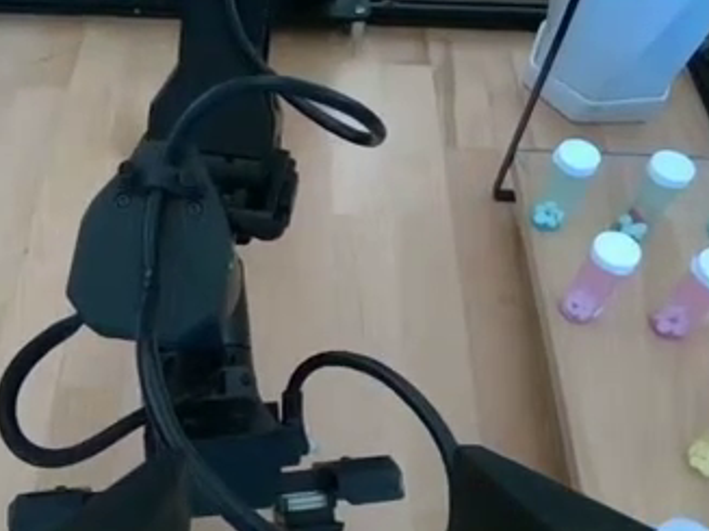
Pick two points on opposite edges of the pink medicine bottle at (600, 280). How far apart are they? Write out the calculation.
Real span: about 6.3 cm
Endpoints: (578, 322), (625, 234)
Apparent span = sqrt((625 - 578)^2 + (322 - 234)^2) = 100 px
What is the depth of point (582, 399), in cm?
42.2
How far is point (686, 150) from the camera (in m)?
0.594
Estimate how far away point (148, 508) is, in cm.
8.0
